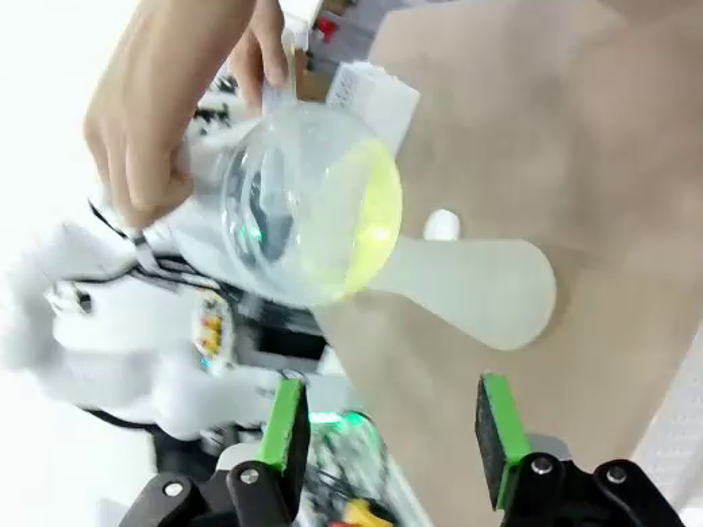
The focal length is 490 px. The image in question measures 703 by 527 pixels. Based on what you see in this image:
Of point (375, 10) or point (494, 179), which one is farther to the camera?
point (375, 10)

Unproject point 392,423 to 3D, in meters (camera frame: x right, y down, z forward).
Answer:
(0.051, 0.203, 0.593)

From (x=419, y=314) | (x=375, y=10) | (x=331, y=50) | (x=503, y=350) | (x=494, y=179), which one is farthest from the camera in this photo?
(x=331, y=50)

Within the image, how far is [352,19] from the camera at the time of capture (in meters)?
3.923

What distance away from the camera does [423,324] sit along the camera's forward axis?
0.582 meters

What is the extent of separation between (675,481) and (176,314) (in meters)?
3.167

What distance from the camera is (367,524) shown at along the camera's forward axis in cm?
73.3

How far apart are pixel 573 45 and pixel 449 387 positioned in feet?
1.294

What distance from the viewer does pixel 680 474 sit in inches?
9.86

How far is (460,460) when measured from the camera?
1.527 ft

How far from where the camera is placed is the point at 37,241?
731 millimetres

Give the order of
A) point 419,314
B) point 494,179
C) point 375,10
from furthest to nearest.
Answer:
point 375,10, point 419,314, point 494,179

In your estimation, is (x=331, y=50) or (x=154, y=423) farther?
(x=331, y=50)

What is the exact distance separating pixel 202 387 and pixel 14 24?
4.041 metres

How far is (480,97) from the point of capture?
0.575 m

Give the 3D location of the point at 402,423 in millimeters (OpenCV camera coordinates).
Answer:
(61, 196, 574)

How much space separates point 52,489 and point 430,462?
9.036ft

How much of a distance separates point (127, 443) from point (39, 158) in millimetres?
2550

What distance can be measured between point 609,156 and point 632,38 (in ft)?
0.409

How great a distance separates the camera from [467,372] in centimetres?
49.1

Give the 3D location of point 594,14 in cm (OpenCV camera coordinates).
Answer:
(25.1, -26.5, 42.2)

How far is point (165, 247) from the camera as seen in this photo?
0.805m

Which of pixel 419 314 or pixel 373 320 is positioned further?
pixel 373 320
